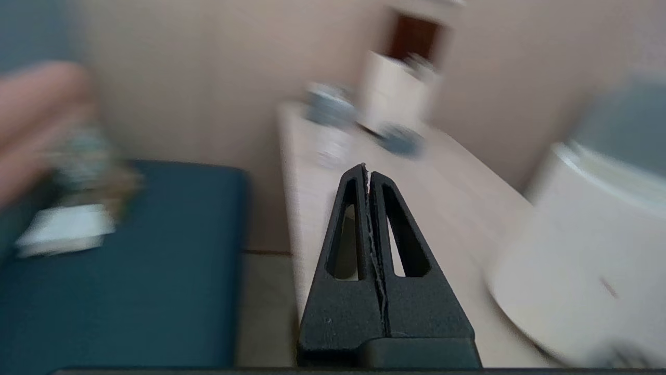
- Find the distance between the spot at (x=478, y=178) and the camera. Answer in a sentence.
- Its depth is about 37.6 in.
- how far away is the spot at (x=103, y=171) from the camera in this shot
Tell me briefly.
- Roughly 35.1 in from the viewpoint.
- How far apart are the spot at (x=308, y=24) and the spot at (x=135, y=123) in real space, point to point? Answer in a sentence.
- I'd say 28.2 in.
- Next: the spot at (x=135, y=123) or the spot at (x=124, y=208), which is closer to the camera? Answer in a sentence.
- The closer one is the spot at (x=124, y=208).
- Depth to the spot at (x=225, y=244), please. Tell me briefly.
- 36.9 in from the camera.
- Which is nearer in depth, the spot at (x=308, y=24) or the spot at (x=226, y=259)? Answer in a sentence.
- The spot at (x=226, y=259) is nearer.
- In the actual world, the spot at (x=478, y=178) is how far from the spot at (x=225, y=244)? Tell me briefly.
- Around 28.8 in.
